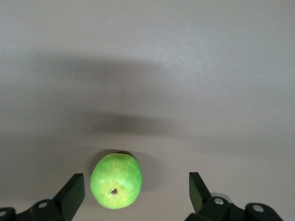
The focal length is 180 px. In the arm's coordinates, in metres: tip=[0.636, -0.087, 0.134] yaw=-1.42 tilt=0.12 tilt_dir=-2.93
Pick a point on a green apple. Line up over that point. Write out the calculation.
Green apple: at (116, 181)
Where the gripper would land: (140, 127)
Offset right in the image ≈ -0.034 m
Offset up in the image ≈ -0.057 m
Image right, in the arm's axes = (cos(yaw), sin(yaw)) = (cos(-1.42), sin(-1.42)) = (0.150, -0.989)
Image up, in the arm's axes = (-sin(yaw), cos(yaw)) = (0.989, 0.150)
Move = offset right · image right + offset up · image up = -0.034 · (0.150, -0.989) + (-0.057) · (0.989, 0.150) = (-0.061, 0.025) m
Goal = tip + move = (0.636, -0.087) + (-0.061, 0.025) = (0.575, -0.062) m
Length of the move = √((-0.061)² + 0.025²) = 0.066 m
Lined up already (within 0.02 m)? 0.066 ≥ 0.02, so no
